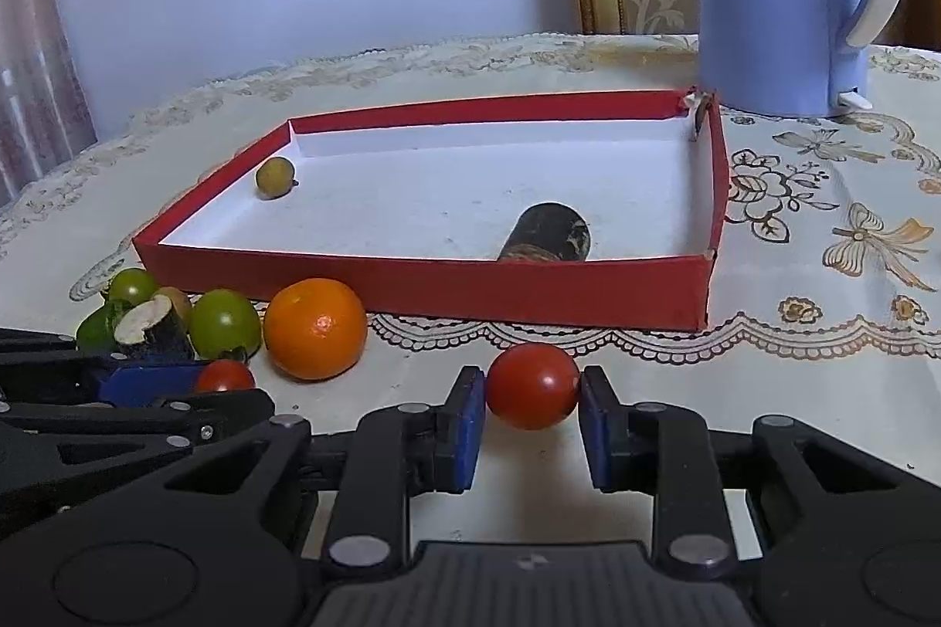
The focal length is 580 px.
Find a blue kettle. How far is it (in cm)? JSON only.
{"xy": [792, 8], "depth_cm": 35.9}
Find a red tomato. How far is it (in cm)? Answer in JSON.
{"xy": [535, 377], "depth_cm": 13.2}
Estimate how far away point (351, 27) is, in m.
1.019
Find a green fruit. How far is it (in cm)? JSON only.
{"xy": [225, 322], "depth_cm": 22.3}
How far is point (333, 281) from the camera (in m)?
0.227
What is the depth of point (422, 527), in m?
0.157
